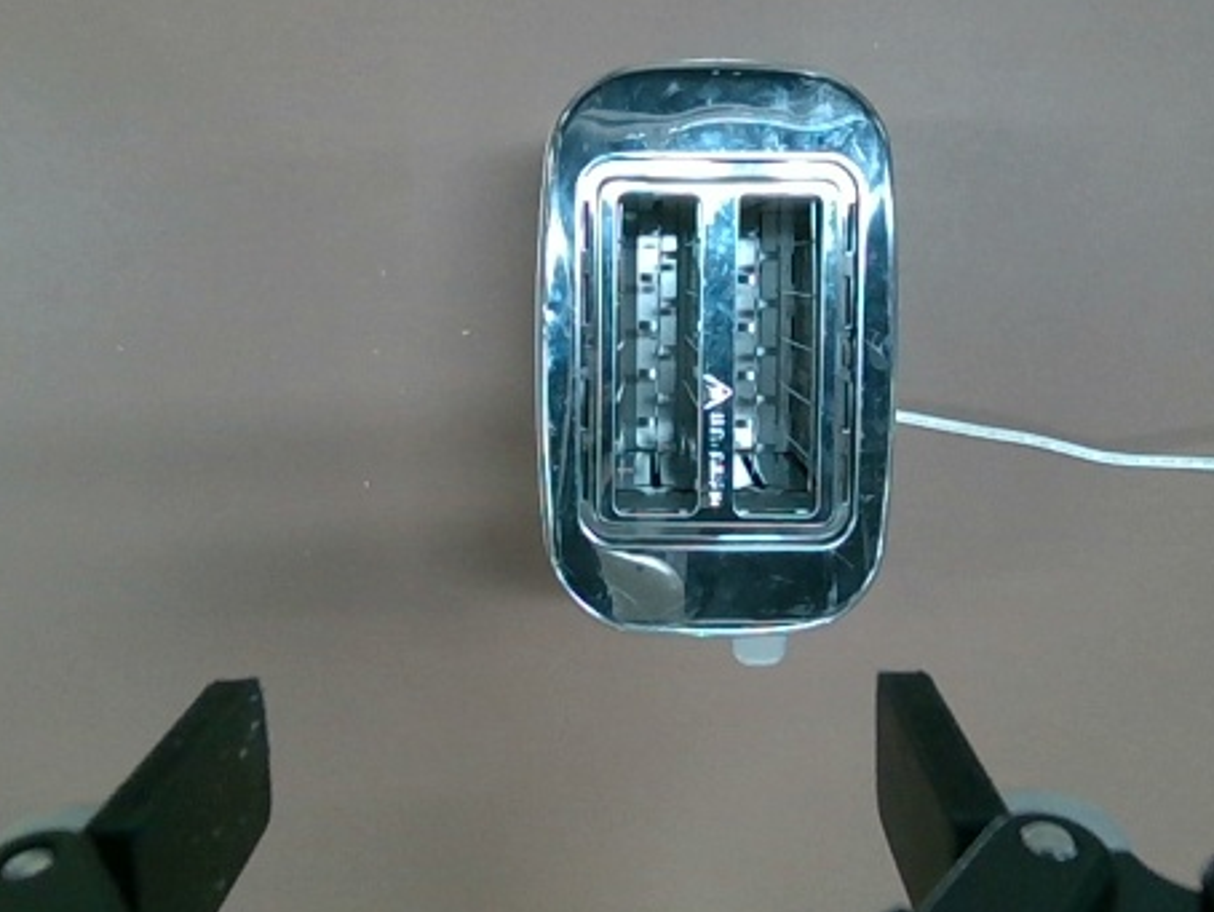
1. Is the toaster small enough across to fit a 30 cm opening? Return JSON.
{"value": true}
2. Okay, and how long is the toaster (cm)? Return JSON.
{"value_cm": 24.9}
